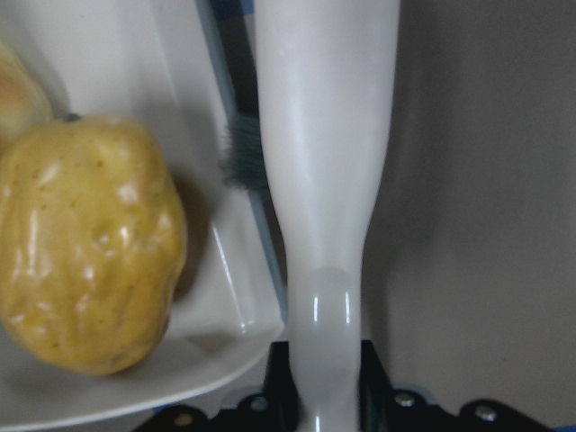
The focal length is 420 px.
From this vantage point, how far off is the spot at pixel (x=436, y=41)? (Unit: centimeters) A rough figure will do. 18 centimeters.
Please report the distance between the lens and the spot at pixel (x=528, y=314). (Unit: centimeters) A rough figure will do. 21 centimeters.
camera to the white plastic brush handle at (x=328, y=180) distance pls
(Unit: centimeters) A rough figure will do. 12 centimeters.
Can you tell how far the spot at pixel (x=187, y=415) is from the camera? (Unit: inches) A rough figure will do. 4 inches.
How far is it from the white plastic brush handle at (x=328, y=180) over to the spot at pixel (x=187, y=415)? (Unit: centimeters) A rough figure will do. 7 centimeters.
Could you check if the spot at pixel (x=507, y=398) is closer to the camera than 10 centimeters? Nope.
